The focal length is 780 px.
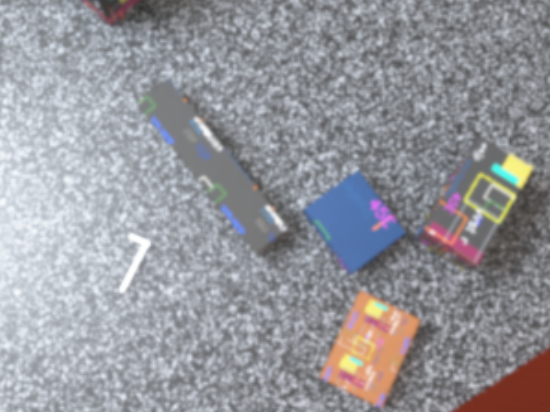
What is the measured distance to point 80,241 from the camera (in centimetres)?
85.6

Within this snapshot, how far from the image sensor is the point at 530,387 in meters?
1.329

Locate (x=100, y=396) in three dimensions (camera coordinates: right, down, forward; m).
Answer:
(-0.169, 0.186, 0.829)

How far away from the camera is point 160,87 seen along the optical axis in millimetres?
847

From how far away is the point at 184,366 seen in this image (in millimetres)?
831

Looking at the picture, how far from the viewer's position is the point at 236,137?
872mm

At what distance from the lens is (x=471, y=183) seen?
2.573 feet

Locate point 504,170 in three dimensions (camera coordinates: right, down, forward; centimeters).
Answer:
(23.8, -3.6, 78.6)

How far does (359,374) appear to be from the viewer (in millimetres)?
800

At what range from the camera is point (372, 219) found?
823 mm

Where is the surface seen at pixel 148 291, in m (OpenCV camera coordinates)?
(-0.128, 0.086, 0.845)

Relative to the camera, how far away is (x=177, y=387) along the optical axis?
32.61 inches
